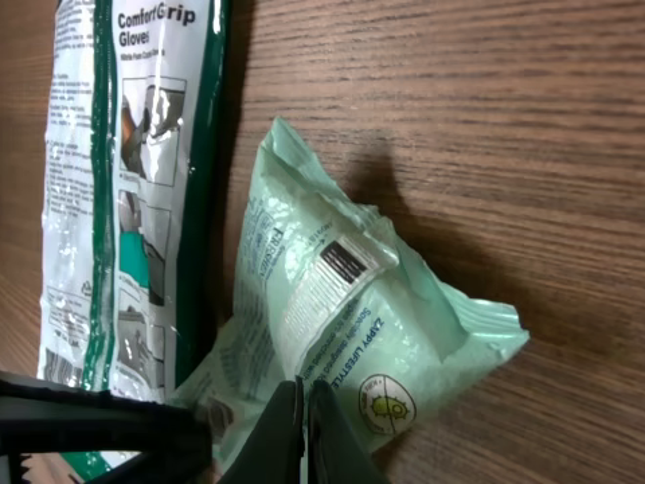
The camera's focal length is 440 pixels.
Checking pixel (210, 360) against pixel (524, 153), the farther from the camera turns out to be pixel (210, 360).
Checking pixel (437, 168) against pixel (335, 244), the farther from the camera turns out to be pixel (437, 168).
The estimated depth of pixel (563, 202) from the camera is 101 mm.
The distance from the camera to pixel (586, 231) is 99 mm.
